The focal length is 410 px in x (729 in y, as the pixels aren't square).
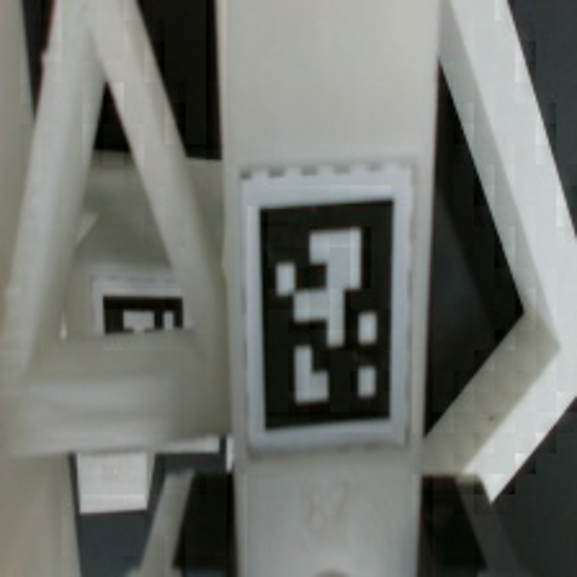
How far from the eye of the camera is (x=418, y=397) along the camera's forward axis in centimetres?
7.2

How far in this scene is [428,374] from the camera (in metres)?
0.221

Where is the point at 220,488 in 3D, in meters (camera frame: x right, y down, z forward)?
(-0.015, 0.023, 0.083)

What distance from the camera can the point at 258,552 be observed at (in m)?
0.073

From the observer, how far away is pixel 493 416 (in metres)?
0.204

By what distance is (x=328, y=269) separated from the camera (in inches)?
2.67

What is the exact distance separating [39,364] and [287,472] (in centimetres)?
5.0

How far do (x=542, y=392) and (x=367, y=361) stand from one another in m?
0.169

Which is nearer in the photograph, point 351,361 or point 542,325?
point 351,361

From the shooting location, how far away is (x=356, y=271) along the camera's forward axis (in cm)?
6.8

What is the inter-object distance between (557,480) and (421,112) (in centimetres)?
24.4

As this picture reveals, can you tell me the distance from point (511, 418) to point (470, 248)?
5.1 cm

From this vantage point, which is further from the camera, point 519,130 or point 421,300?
point 519,130

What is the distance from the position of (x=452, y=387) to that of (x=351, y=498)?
0.169 metres

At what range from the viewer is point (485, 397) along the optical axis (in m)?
0.212

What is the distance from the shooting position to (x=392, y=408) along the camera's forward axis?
7.1 centimetres

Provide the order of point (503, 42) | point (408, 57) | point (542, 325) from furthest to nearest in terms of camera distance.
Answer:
point (542, 325) > point (503, 42) > point (408, 57)

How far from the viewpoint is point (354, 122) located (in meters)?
0.065

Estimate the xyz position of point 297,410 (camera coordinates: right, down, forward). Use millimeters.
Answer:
(1, 12, 70)

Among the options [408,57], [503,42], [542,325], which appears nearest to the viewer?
[408,57]

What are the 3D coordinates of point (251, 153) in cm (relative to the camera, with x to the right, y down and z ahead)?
(-0.7, -1.2, 6.5)

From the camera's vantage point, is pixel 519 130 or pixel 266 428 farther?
pixel 519 130
